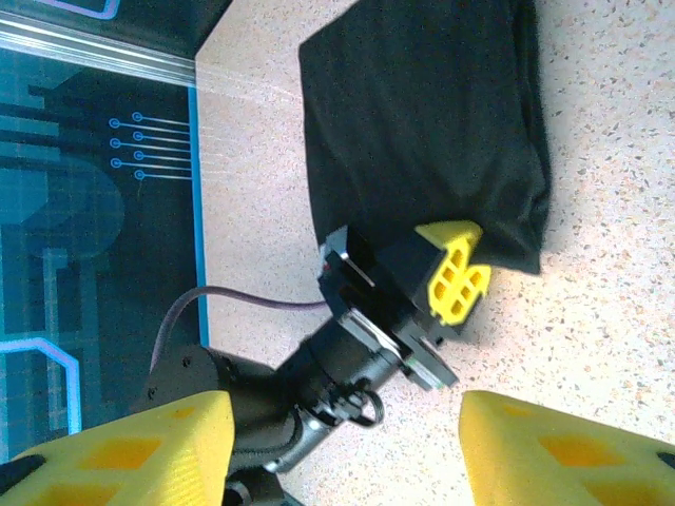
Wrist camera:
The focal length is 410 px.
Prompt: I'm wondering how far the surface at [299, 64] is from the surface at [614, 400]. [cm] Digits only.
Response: 41.1

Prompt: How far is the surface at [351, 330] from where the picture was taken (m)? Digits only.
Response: 0.224

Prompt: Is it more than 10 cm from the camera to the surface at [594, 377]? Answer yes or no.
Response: yes

